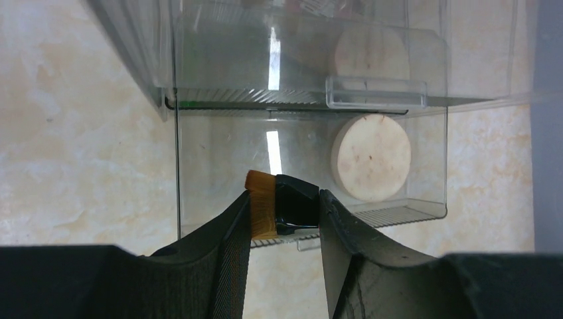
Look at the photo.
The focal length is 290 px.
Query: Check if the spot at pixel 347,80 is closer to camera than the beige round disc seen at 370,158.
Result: yes
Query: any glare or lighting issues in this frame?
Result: Yes, there are bright white streaks of reflected light on the clear plastic, and the gripper is quite dark.
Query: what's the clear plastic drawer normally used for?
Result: It's for storing small items while keeping them visible.
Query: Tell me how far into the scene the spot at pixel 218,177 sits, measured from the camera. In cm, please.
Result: ~29.7 centimetres
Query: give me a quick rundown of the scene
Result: Dark gripper fingers reach in from the bottom, with a small black and orange-brown item at their tips. Below them is an open see-through drawer with a pale round disc inside, and more clear plastic above it. It all sits on a cream, marble-patterned surface.
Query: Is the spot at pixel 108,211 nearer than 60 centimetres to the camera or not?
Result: yes
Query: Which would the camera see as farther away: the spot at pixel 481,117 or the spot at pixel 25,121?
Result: the spot at pixel 481,117
